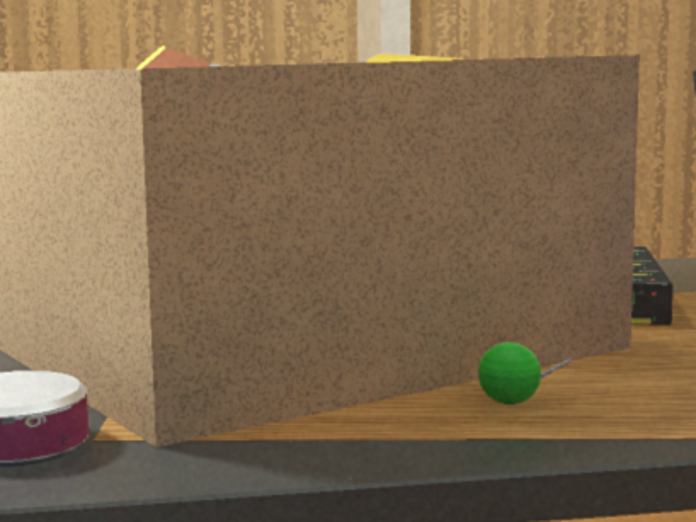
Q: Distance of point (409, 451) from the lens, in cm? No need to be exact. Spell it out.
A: sixty-six centimetres
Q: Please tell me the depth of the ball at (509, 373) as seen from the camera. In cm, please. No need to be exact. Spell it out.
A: seventy-two centimetres
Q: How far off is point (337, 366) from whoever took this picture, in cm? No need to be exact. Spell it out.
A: seventy-three centimetres
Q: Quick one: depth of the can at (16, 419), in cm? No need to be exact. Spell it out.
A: sixty-two centimetres
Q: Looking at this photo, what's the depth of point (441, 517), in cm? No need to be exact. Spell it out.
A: sixty-two centimetres
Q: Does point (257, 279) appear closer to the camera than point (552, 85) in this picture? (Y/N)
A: Y
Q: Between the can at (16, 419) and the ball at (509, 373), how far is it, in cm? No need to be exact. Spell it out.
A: thirty centimetres
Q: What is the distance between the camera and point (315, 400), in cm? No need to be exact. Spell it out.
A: seventy-two centimetres
